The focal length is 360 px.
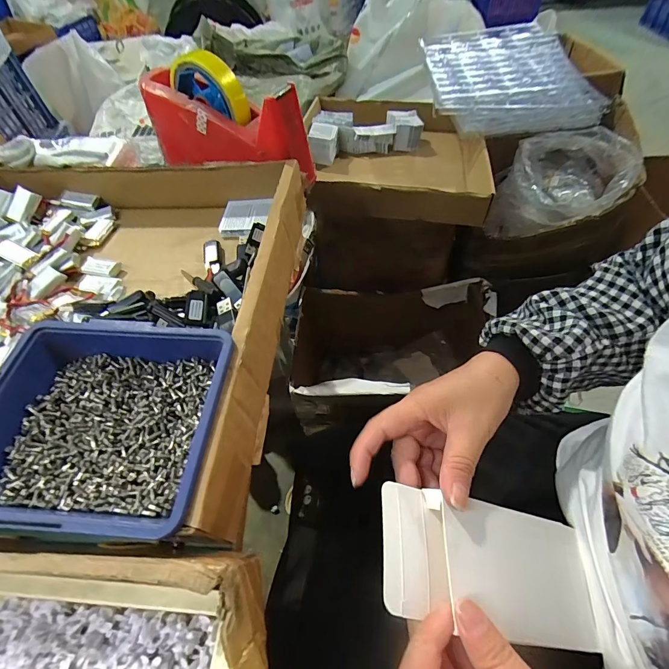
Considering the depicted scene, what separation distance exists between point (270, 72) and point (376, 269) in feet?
2.74

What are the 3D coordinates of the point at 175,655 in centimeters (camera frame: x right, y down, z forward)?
(-7.8, 15.7, 17.6)

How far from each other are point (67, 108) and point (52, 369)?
186.3cm

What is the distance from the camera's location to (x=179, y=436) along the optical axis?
227 mm

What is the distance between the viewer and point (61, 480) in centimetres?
20.8

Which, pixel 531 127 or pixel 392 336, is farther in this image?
pixel 392 336

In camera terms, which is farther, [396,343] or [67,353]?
[396,343]

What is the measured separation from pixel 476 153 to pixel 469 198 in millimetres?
219

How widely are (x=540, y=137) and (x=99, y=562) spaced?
886 millimetres

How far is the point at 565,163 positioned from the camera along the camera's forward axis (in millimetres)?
772

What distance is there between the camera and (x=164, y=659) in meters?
0.17

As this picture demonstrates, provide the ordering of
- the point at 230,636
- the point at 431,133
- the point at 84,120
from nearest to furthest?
the point at 230,636 < the point at 431,133 < the point at 84,120

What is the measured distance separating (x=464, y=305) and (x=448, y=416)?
2.193 ft

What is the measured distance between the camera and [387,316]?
0.87 m

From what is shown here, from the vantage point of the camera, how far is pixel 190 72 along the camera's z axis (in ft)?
1.25

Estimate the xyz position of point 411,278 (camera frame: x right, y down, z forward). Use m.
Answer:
(0.187, -0.136, 0.873)

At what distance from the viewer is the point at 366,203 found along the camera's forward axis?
0.61m

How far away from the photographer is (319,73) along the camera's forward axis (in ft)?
3.75

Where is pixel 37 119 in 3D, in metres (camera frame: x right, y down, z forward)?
(-1.099, -0.796, 1.327)

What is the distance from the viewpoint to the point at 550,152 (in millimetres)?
742

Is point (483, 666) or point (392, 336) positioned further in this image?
point (392, 336)

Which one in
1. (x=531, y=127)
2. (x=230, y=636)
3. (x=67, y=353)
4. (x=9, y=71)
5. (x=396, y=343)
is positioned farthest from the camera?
(x=9, y=71)

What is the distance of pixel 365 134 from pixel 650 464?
0.77 m
